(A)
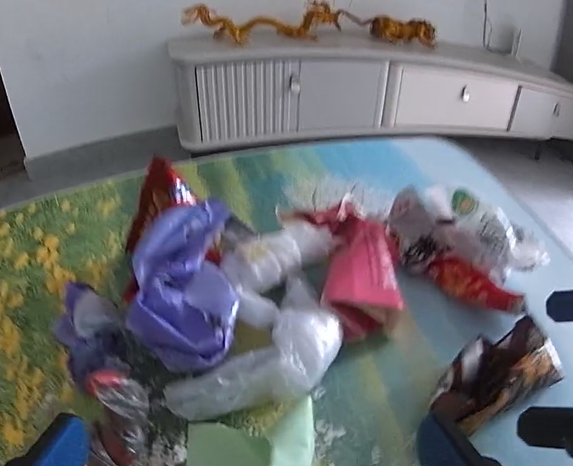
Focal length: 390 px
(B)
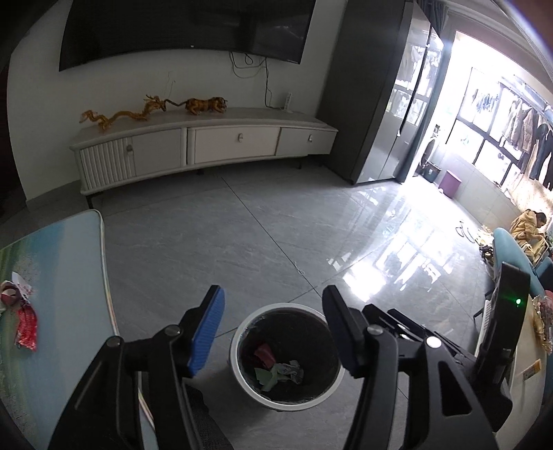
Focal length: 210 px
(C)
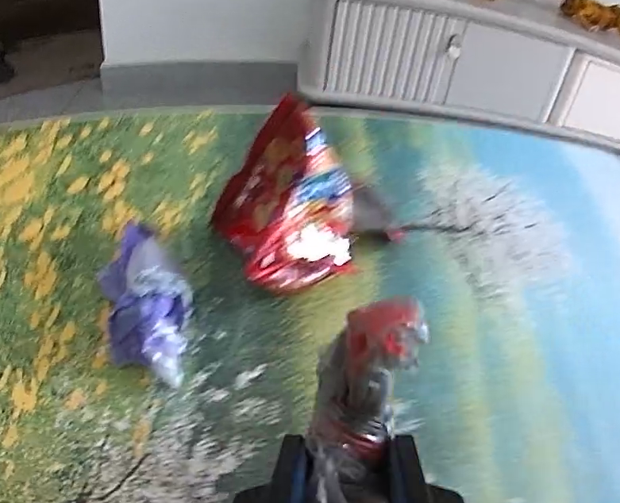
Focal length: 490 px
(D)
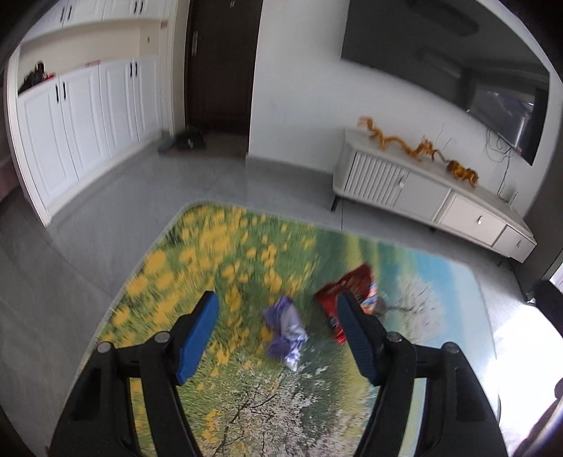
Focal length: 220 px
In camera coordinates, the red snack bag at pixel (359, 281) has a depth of 20.4 cm.
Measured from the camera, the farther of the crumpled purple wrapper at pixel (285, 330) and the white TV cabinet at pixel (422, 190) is the white TV cabinet.
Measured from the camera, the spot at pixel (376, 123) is 101.1 cm away.
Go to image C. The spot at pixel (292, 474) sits 9.7 cm from the camera.
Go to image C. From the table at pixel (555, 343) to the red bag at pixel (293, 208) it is 14.3 cm.
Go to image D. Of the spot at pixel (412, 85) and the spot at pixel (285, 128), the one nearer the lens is the spot at pixel (412, 85).
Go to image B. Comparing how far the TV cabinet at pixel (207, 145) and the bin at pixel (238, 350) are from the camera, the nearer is the bin.
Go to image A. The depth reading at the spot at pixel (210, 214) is 20.9 cm.
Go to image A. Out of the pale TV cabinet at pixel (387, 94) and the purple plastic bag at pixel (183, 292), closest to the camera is the purple plastic bag.
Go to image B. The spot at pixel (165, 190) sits 111.7 cm from the camera.
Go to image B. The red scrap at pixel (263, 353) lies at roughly 53.0 cm from the camera.
